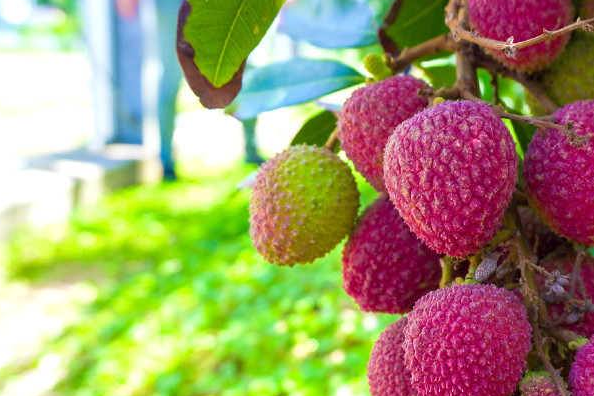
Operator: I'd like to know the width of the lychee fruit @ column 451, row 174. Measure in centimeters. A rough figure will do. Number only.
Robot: 3
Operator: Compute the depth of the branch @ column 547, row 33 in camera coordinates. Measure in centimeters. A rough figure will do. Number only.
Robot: 15
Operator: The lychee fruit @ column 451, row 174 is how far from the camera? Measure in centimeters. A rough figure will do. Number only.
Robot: 15
